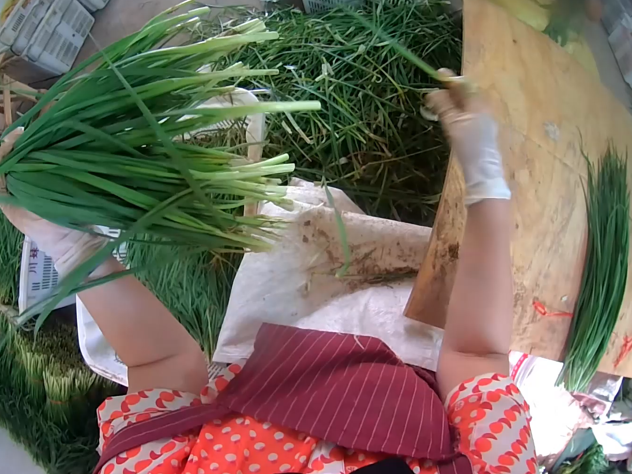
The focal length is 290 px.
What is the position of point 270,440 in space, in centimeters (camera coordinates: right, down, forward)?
(-2.8, 15.8, 18.0)

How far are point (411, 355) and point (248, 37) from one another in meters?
0.385

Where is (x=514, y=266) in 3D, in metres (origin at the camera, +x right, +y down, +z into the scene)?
(0.282, 0.043, 0.334)

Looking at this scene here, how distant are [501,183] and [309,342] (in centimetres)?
24.2

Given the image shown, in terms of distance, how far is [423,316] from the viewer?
1.122 feet

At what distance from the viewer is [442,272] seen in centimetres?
34.4

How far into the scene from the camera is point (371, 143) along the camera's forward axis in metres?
0.558

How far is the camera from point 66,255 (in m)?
0.177

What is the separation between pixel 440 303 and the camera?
1.131 ft

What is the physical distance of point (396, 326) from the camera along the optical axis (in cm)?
36.5

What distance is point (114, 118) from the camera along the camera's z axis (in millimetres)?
181

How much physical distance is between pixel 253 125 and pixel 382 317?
39.2 cm

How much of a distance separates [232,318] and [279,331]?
127 mm

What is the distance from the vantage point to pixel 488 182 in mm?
235

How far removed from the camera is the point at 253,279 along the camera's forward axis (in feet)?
1.280

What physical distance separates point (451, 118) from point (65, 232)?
1.251ft

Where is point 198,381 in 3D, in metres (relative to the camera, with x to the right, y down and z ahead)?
(-0.113, 0.148, 0.248)
